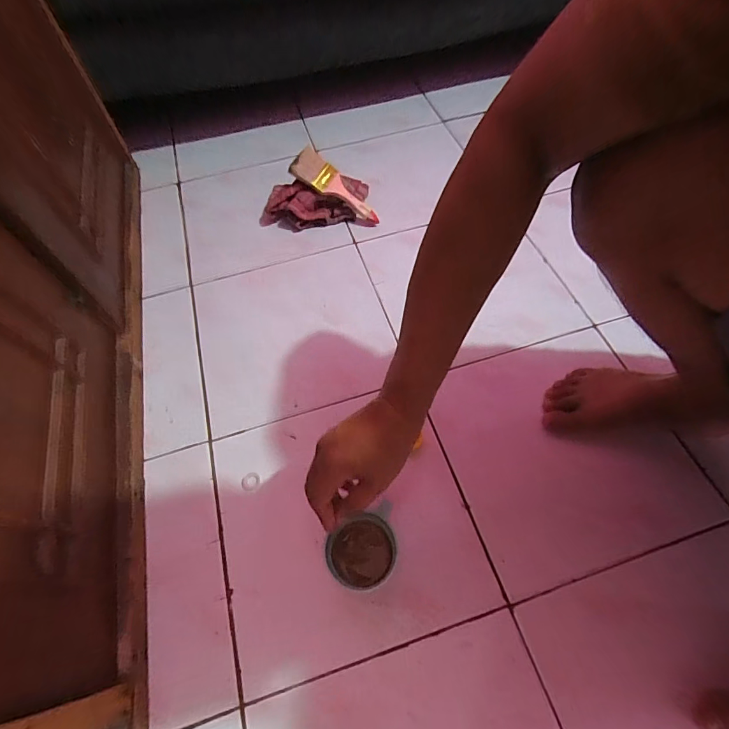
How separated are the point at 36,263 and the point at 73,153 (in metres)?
0.289

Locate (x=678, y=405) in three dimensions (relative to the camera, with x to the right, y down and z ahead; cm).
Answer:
(38.8, 5.1, 49.9)

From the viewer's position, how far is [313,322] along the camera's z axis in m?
0.655

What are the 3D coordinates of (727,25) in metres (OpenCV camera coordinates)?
(0.178, -0.166, 0.198)

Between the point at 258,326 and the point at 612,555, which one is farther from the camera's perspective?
the point at 258,326

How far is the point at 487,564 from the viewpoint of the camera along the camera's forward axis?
470mm

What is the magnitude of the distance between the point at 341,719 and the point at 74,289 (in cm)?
59.7

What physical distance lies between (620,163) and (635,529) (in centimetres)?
44.3

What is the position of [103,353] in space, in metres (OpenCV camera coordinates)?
(-0.358, -0.015, 0.553)

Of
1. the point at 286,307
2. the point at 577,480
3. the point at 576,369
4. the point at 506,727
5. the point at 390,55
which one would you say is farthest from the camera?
the point at 390,55

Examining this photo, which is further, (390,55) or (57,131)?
(390,55)

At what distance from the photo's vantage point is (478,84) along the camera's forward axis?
1003mm

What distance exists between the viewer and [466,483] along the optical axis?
1.708ft

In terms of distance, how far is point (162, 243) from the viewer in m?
0.781

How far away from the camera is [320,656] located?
43.2 cm

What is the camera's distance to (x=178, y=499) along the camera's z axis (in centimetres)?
52.4

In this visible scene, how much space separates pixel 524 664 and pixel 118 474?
51.0 centimetres

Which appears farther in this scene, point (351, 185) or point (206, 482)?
point (351, 185)

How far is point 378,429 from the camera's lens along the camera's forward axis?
0.363m

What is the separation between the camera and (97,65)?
2.631 feet

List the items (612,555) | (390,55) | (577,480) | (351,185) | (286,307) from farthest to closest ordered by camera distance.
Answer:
(390,55) > (351,185) > (286,307) > (577,480) > (612,555)

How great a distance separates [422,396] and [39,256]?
49.2 cm

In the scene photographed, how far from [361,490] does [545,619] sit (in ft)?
0.850
